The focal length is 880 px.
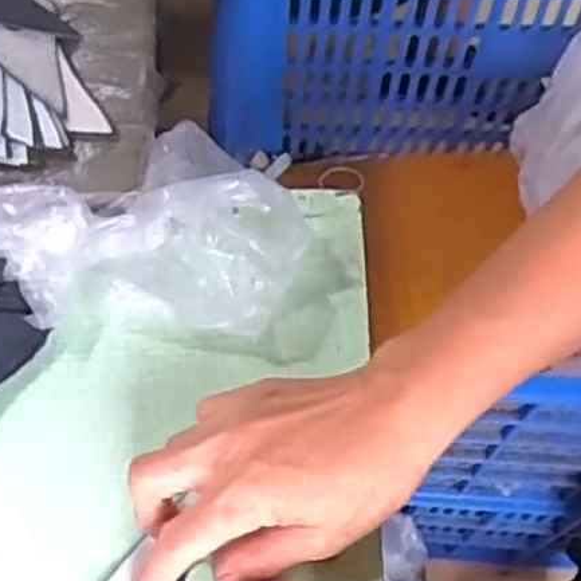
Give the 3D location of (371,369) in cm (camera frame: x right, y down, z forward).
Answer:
(3.3, 3.3, 37.4)

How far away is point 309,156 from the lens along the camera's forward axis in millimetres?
1035

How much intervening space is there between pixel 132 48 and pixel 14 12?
0.066 m

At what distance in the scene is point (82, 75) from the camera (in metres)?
0.471

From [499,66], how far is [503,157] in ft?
0.393

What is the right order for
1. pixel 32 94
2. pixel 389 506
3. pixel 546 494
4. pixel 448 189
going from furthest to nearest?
pixel 448 189 > pixel 546 494 > pixel 32 94 > pixel 389 506

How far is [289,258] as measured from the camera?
0.439 metres

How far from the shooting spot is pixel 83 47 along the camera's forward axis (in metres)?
0.477

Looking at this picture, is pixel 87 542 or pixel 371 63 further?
pixel 371 63

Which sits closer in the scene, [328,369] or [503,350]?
[503,350]

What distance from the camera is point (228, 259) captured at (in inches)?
17.51

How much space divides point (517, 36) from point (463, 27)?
5.6cm

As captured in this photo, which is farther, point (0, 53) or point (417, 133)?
point (417, 133)

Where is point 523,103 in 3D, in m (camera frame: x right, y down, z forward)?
(0.239, -0.193, 0.946)

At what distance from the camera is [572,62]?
2.802 feet

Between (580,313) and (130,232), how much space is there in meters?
0.214

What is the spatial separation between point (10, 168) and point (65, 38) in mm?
91

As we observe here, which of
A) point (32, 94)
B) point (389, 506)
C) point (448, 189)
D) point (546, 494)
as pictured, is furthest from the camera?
point (448, 189)

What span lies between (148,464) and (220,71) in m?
0.605

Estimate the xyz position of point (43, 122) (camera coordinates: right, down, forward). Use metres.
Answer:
(-0.126, -0.086, 0.441)

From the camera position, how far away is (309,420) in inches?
14.22

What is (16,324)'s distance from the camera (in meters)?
0.423

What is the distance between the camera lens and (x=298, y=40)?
869 mm
